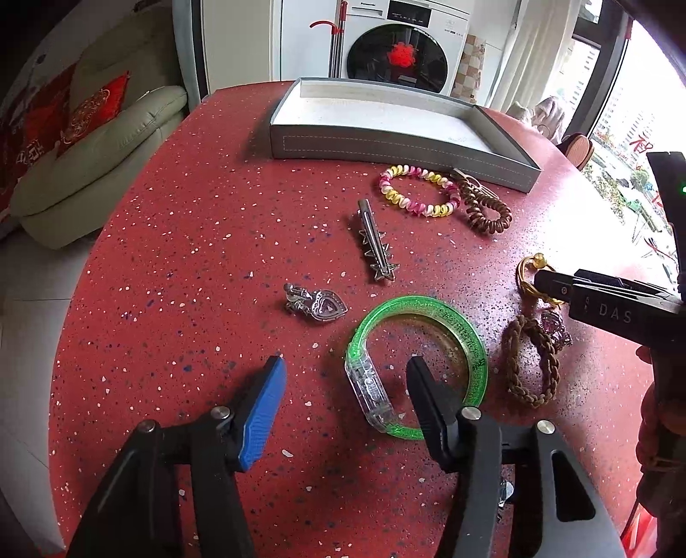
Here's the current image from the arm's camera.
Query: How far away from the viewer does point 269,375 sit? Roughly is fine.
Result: 99 millimetres
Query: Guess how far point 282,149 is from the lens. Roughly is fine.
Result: 213 millimetres
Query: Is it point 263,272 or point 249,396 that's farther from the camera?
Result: Point 263,272
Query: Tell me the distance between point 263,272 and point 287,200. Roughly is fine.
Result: 68 millimetres
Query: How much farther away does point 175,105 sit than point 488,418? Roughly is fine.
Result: 557 millimetres
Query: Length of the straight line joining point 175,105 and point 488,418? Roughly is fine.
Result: 1127 millimetres
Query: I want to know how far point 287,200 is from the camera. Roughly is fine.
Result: 192 millimetres
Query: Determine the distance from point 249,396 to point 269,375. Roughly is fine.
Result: 15 millimetres
